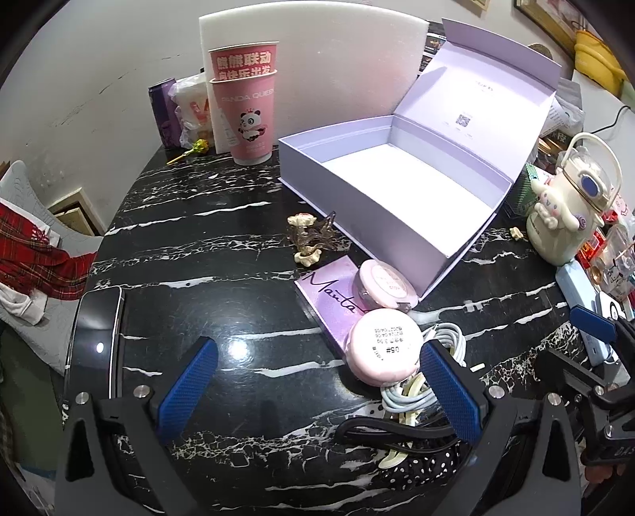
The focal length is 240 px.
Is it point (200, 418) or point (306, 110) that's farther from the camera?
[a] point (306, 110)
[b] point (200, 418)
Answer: a
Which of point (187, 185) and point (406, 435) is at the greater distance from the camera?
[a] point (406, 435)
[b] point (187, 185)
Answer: b
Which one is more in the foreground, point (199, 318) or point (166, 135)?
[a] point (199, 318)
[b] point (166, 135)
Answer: a
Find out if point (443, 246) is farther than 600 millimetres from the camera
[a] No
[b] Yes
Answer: a
